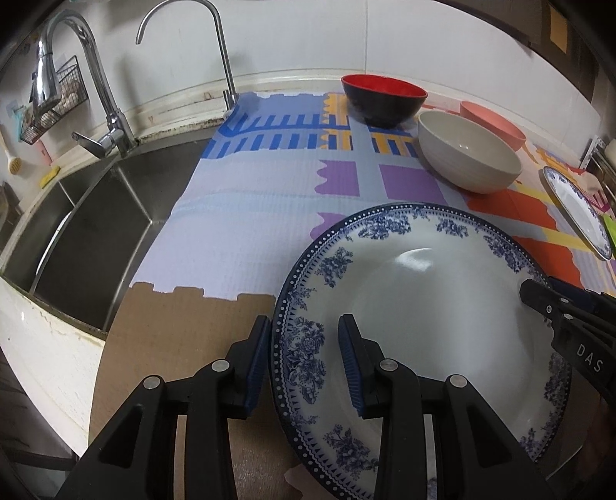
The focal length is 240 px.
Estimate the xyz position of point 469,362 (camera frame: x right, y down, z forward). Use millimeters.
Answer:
(97, 60, 105)

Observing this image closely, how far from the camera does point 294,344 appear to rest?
0.110 meters

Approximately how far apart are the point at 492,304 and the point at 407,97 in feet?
0.745

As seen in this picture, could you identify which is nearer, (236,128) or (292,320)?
(292,320)

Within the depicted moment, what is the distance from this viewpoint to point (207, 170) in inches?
9.18

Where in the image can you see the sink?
(92, 231)

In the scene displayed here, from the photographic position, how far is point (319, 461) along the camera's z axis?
7.3 centimetres

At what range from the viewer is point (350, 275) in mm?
136

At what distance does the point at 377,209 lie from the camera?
15.6 cm

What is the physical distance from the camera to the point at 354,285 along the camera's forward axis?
0.439 ft

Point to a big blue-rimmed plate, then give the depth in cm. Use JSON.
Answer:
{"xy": [424, 308], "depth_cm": 12.8}

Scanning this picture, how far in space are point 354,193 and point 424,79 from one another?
33.3 cm

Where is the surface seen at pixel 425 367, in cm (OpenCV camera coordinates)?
(6.6, 5.8, 10.8)

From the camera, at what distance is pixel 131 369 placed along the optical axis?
0.113 meters

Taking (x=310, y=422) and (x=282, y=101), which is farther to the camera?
(x=282, y=101)

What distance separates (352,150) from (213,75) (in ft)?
1.062

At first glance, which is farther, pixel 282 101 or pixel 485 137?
pixel 282 101

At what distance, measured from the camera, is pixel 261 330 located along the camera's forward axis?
0.334 ft

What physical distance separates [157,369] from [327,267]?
0.123m
